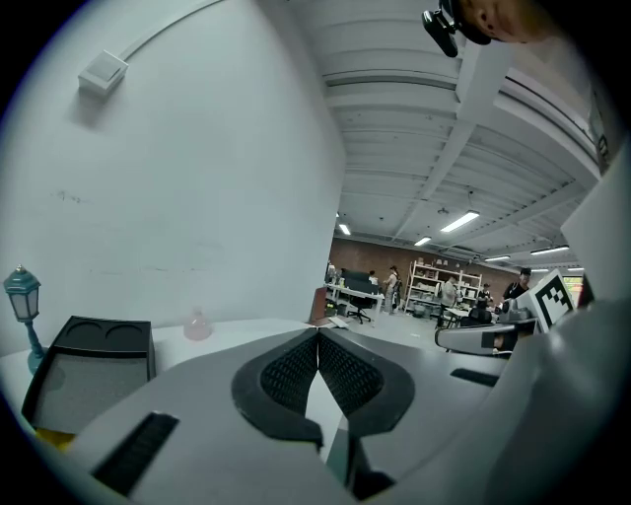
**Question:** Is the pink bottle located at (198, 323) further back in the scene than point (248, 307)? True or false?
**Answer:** false

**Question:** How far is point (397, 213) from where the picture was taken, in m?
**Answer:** Looks like 3.46 metres.

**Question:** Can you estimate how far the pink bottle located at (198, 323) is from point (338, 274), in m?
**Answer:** roughly 3.78 metres

